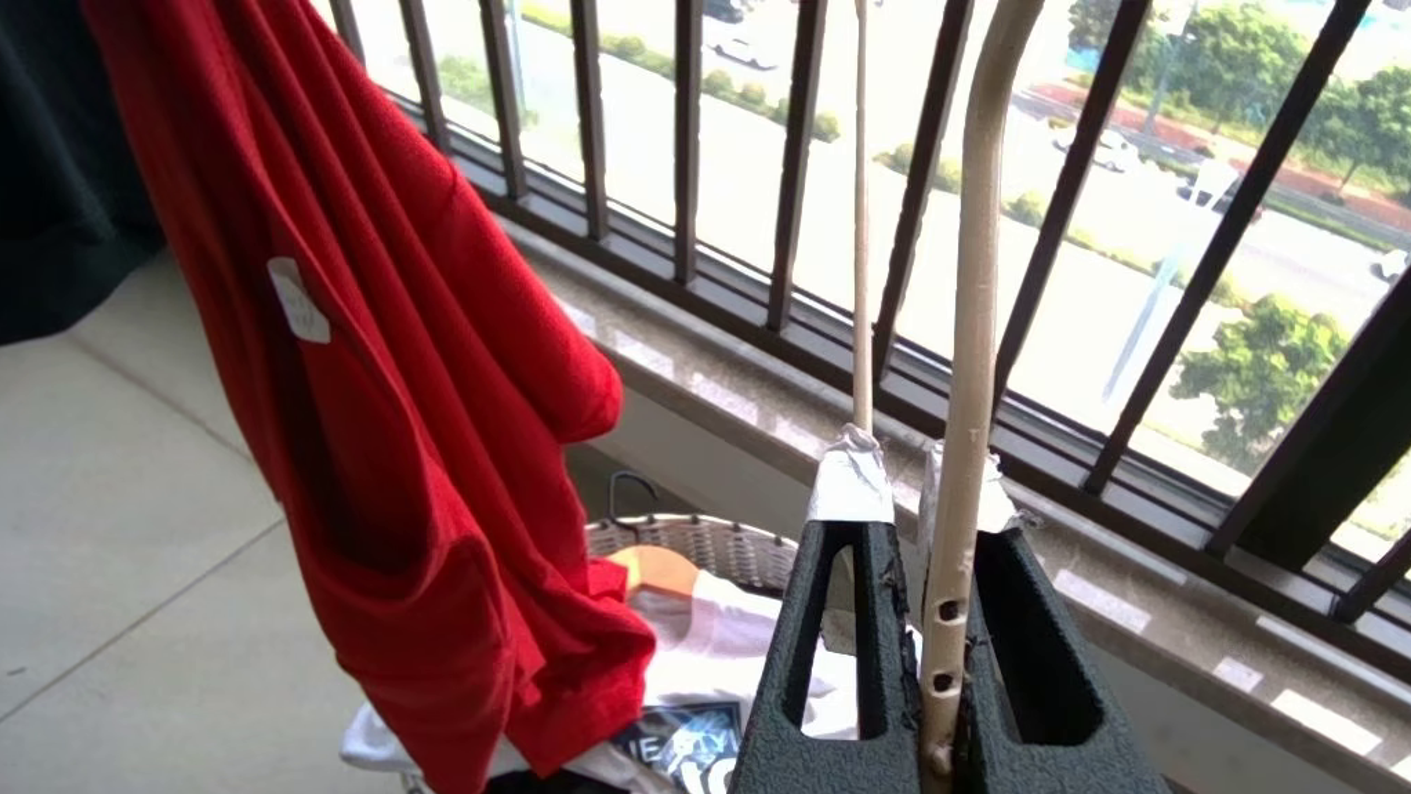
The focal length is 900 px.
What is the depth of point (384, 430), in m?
0.335
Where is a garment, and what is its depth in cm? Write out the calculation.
Location: (410, 368)
Opposite edges: (238, 420), (548, 293)
Size in pixels = √((548 − 238)² + (420 − 293)²) = 335 px
Real size ≈ 13.2 cm
Depth = focal length × real size ÷ size in pixels = 900 × 13.2 ÷ 335 = 35.5 cm
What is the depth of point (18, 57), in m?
0.570
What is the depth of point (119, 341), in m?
1.290
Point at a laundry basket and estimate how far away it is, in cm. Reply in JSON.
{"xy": [735, 550], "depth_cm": 79.8}
